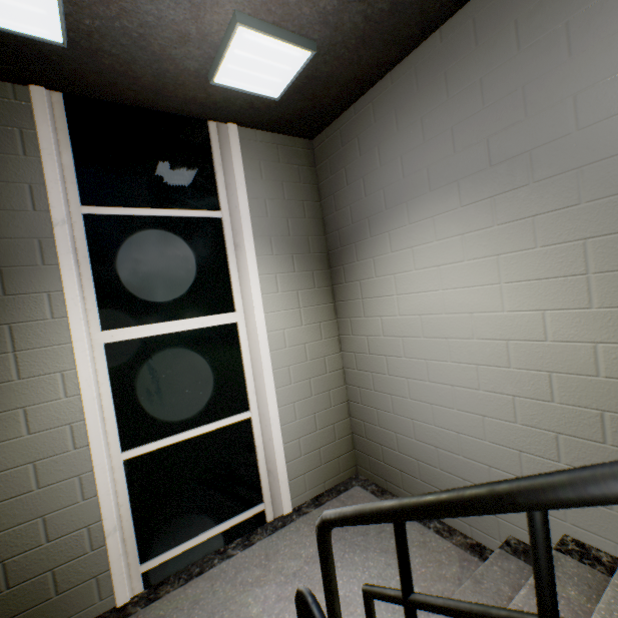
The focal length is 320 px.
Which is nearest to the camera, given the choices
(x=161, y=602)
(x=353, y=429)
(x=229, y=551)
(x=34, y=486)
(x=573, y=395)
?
(x=573, y=395)

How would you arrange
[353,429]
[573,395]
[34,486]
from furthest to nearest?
[353,429] > [34,486] > [573,395]

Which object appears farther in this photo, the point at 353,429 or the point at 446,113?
the point at 353,429

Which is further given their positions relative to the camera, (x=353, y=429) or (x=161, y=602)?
(x=353, y=429)

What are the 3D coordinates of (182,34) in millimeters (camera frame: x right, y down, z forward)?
(-691, -1504, 1776)

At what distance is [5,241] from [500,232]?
288 cm

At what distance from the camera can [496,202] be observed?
1.82 m

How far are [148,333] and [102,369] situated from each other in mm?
379

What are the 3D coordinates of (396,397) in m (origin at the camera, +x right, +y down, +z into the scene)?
(0.73, 0.74, 2.66)

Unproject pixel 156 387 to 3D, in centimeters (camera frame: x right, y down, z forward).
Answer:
(-117, 60, 247)

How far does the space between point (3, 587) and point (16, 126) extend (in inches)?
106

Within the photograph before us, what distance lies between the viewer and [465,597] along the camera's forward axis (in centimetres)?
165

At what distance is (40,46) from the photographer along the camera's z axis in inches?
68.3

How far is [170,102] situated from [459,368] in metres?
2.75

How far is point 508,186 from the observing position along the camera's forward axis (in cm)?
176

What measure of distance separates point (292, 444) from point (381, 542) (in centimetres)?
99

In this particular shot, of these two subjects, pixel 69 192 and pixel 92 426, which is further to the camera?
pixel 69 192

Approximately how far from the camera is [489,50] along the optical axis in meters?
1.75

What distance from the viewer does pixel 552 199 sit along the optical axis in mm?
1601

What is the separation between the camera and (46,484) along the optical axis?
6.39 feet

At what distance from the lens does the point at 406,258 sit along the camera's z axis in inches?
94.3

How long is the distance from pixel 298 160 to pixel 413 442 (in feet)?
8.84

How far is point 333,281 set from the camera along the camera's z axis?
3170 millimetres
